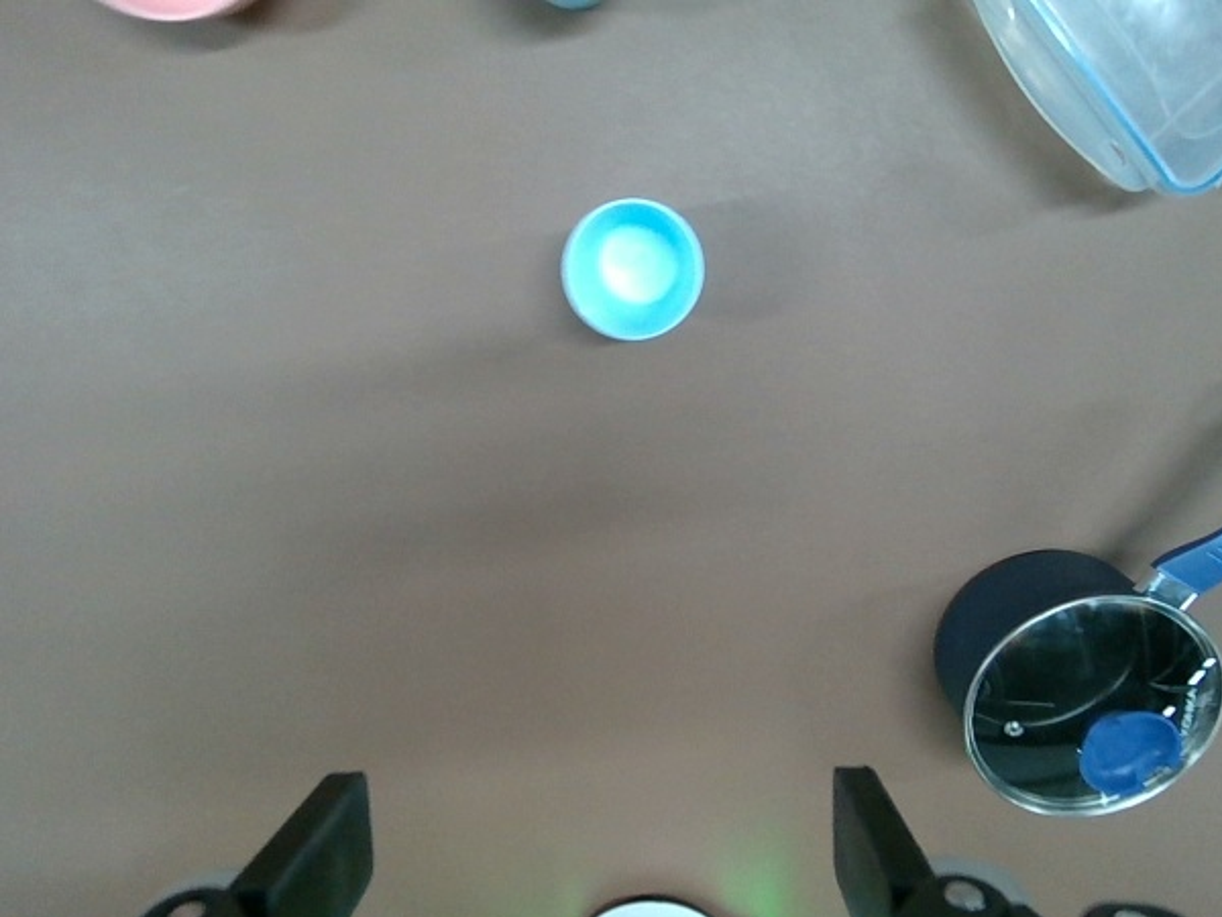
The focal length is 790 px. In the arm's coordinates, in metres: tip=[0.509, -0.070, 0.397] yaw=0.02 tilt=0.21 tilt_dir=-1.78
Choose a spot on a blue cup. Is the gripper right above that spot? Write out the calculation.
Blue cup: pixel (632, 259)
Where the gripper would land: (662, 392)
Gap right in the picture ≈ -0.017 m
Gap up in the picture ≈ 0.088 m
Picture right, in the arm's axes = (cos(yaw), sin(yaw)) = (cos(0.02), sin(0.02)) = (1.000, 0.020)
Picture up, in the arm's axes = (-sin(yaw), cos(yaw)) = (-0.020, 1.000)
Move = gap right × picture right + gap up × picture up = -0.017 × (1.000, 0.020) + 0.088 × (-0.020, 1.000) = (-0.019, 0.088) m
Target = tip + move = (0.509, -0.070) + (-0.019, 0.088) = (0.490, 0.018) m
Distance to move = √((-0.019)² + 0.088²) = 0.090 m
Lined up (within 0.02 m)? 0.090 ≥ 0.02, so no
